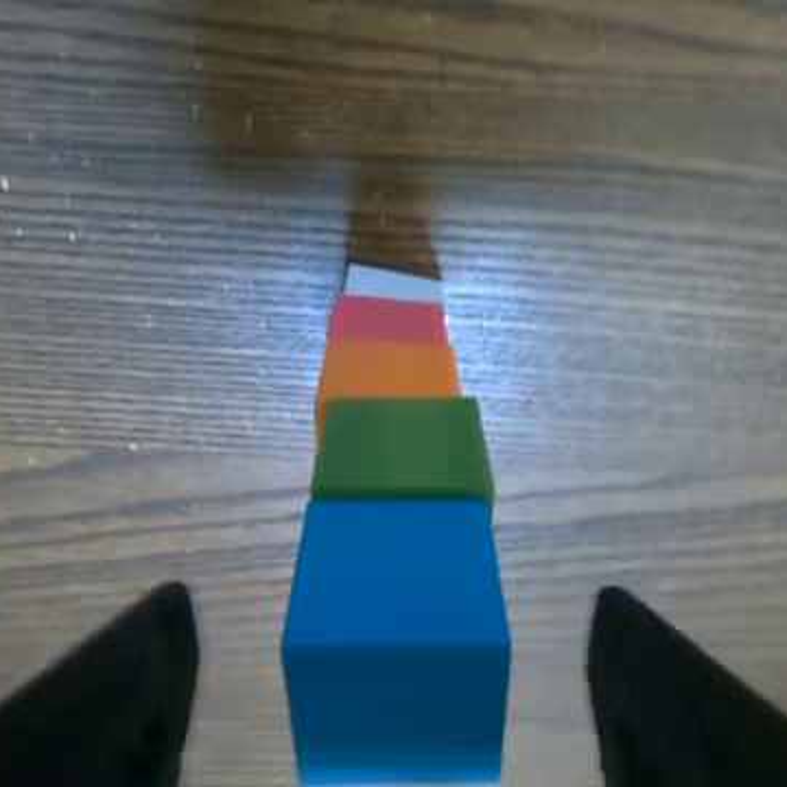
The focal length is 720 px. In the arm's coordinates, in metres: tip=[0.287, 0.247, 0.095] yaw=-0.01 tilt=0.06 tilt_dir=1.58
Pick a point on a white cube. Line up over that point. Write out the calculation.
White cube: at (396, 285)
Spot straight below the gripper: (394, 620)
Offset right in the picture ≈ -0.001 m
Offset up in the picture ≈ 0.018 m
Picture right, in the arm's axes = (cos(yaw), sin(yaw)) = (cos(-0.01), sin(-0.01)) = (1.000, -0.010)
Picture up, in the arm's axes = (-sin(yaw), cos(yaw)) = (0.010, 1.000)
Move = offset right * picture right + offset up * picture up = -0.001 * (1.000, -0.010) + 0.018 * (0.010, 1.000) = (-0.001, 0.018) m
New position = tip + move = (0.287, 0.247) + (-0.001, 0.018) = (0.286, 0.265) m
Length of the move = sqrt((-0.001)^2 + 0.018^2) = 0.018 m
Lined up to begin with (within 0.02 m)? 0.018 < 0.02, so yes
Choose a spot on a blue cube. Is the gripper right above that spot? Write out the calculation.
Blue cube: at (396, 637)
Spot straight below the gripper: (394, 620)
Offset right in the picture ≈ 0.000 m
Offset up in the picture ≈ 0.008 m (measured in the arm's xy plane; from this camera angle, the point appears below the landing spot)
Picture right, in the arm's axes = (cos(yaw), sin(yaw)) = (cos(-0.01), sin(-0.01)) = (1.000, -0.010)
Picture up, in the arm's axes = (-sin(yaw), cos(yaw)) = (0.010, 1.000)
Move = offset right * picture right + offset up * picture up = 0.000 * (1.000, -0.010) + 0.008 * (0.010, 1.000) = (0.000, 0.008) m
New position = tip + move = (0.287, 0.247) + (0.000, 0.008) = (0.287, 0.255) m
Length of the move = sqrt(0.000^2 + 0.008^2) = 0.008 m
Lined up (within 0.02 m)? 0.008 < 0.02, so yes
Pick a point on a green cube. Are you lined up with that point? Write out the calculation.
Green cube: at (401, 451)
Spot straight below the gripper: (394, 620)
Offset right in the picture ≈ 0.000 m
Offset up in the picture ≈ 0.015 m
Picture right, in the arm's axes = (cos(yaw), sin(yaw)) = (cos(-0.01), sin(-0.01)) = (1.000, -0.010)
Picture up, in the arm's axes = (-sin(yaw), cos(yaw)) = (0.010, 1.000)
Move = offset right * picture right + offset up * picture up = 0.000 * (1.000, -0.010) + 0.015 * (0.010, 1.000) = (0.000, 0.015) m
New position = tip + move = (0.287, 0.247) + (0.000, 0.015) = (0.287, 0.262) m
Length of the move = sqrt(0.000^2 + 0.015^2) = 0.015 m
Lined up (within 0.02 m)? 0.015 < 0.02, so yes
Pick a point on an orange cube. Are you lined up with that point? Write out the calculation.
Orange cube: at (392, 372)
Spot straight below the gripper: (394, 620)
Offset right in the picture ≈ -0.002 m
Offset up in the picture ≈ 0.016 m
Picture right, in the arm's axes = (cos(yaw), sin(yaw)) = (cos(-0.01), sin(-0.01)) = (1.000, -0.010)
Picture up, in the arm's axes = (-sin(yaw), cos(yaw)) = (0.010, 1.000)
Move = offset right * picture right + offset up * picture up = -0.002 * (1.000, -0.010) + 0.016 * (0.010, 1.000) = (-0.002, 0.016) m
New position = tip + move = (0.287, 0.247) + (-0.002, 0.016) = (0.285, 0.263) m
Length of the move = sqrt((-0.002)^2 + 0.016^2) = 0.016 m
Lined up (within 0.02 m)? 0.016 < 0.02, so yes
